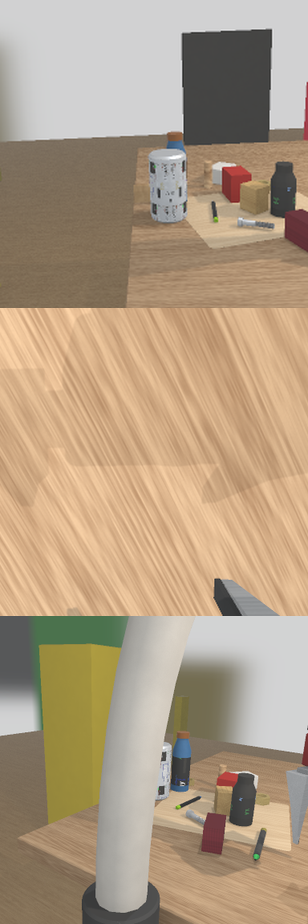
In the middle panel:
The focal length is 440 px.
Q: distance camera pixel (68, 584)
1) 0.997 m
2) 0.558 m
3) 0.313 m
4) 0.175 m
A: 4)
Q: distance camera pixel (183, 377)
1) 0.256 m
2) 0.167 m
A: 2)
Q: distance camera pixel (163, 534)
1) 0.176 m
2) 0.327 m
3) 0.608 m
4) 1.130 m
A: 1)
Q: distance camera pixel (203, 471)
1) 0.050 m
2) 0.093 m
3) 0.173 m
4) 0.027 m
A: 3)
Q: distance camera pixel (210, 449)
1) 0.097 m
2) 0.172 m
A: 2)
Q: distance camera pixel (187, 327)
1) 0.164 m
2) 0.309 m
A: 1)
